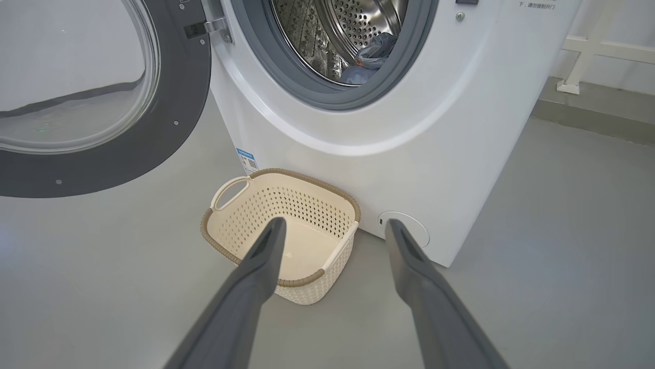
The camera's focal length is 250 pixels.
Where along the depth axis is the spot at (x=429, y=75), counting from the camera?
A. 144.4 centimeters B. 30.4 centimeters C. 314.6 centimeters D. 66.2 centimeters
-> B.
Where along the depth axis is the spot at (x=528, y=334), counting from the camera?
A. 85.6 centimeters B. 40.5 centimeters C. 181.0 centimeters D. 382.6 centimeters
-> B.
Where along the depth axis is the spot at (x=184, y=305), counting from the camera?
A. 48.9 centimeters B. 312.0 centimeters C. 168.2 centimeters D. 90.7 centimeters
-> A.
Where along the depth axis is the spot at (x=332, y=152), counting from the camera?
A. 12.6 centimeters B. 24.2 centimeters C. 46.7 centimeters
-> C.
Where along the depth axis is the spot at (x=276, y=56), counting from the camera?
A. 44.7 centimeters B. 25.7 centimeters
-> A.
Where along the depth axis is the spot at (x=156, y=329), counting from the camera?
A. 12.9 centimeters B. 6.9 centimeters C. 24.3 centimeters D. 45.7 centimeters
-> D.
